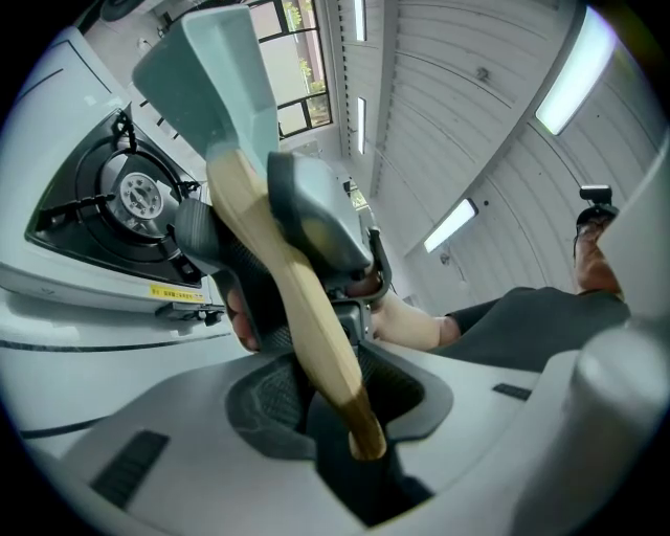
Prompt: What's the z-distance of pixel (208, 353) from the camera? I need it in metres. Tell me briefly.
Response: About 0.23 m from the camera.

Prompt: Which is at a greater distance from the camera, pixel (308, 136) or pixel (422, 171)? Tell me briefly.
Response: I think pixel (308, 136).

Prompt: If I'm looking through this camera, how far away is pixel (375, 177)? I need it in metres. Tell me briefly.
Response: Looks like 3.41 m.

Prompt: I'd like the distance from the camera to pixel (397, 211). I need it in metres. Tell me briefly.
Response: Looks like 3.31 m.

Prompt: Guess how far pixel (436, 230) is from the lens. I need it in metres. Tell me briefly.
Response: About 1.92 m.

